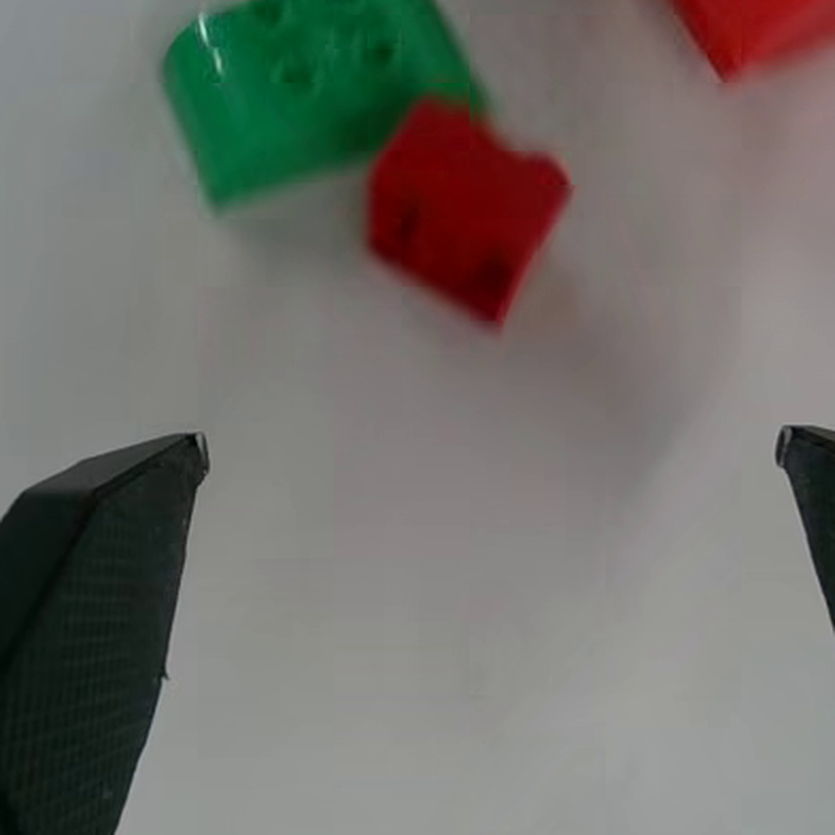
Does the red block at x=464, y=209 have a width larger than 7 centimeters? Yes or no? No
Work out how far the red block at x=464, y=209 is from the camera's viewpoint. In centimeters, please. ~14.9 centimeters
